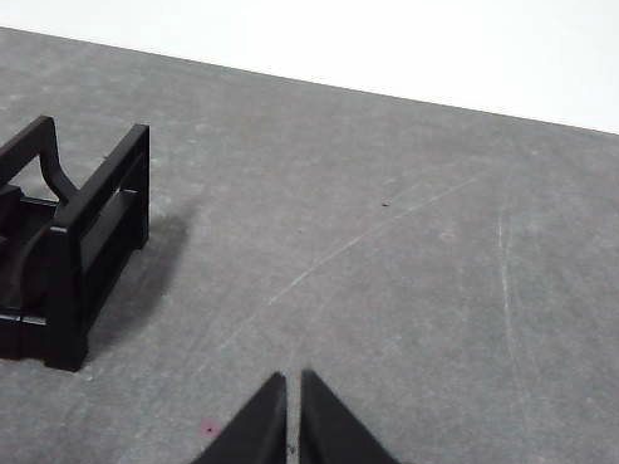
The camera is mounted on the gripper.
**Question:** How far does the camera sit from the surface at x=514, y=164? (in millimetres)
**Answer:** roughly 587mm

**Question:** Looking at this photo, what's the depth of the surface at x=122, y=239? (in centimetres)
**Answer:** roughly 32cm

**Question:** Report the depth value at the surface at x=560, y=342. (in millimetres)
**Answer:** roughly 346mm

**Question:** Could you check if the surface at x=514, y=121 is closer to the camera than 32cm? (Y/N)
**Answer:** N

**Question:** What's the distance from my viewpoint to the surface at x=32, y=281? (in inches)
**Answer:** roughly 11in

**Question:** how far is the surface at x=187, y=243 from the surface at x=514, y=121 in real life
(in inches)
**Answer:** roughly 20in

